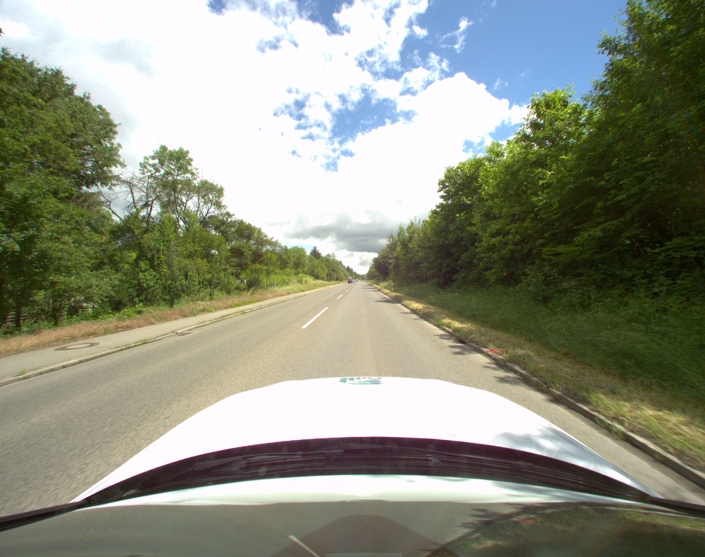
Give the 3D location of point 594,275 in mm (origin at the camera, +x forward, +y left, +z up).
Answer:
(7846, -7038, 55)

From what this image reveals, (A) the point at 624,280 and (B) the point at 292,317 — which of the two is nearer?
(A) the point at 624,280

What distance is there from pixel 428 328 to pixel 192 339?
6.93 m

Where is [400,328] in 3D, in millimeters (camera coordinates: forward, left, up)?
(8026, -1314, -1560)

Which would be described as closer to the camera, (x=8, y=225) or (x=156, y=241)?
(x=8, y=225)

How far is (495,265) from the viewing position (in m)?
12.4

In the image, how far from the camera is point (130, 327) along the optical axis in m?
9.29

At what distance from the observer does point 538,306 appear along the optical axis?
355 inches

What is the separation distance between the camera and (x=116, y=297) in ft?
43.2

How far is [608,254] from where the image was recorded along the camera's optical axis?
743cm

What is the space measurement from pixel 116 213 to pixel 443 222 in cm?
2182

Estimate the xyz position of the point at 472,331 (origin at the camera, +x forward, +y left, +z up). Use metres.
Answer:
(6.57, -2.87, -1.35)

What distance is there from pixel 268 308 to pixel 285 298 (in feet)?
29.8

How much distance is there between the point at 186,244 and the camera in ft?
67.4

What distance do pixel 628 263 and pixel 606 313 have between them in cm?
241

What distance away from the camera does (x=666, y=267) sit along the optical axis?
21.2ft

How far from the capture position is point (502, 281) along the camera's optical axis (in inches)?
530

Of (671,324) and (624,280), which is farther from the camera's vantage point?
(624,280)

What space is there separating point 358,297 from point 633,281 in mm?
17033

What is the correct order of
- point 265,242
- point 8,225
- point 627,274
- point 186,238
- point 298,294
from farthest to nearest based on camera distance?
point 298,294 → point 265,242 → point 186,238 → point 8,225 → point 627,274

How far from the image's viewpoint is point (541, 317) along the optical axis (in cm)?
740

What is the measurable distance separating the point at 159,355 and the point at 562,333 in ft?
30.1

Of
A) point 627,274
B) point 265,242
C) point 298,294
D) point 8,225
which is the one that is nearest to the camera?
point 627,274
